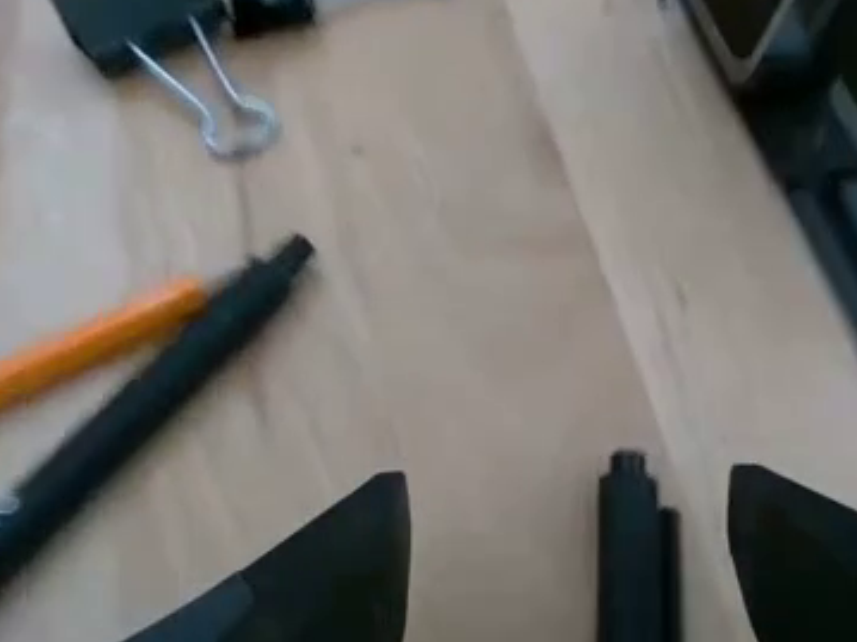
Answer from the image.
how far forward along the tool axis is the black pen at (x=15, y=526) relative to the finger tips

0.3 inches

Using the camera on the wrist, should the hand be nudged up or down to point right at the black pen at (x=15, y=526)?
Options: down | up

down

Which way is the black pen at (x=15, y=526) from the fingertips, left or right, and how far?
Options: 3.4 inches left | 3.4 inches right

3.4 inches left

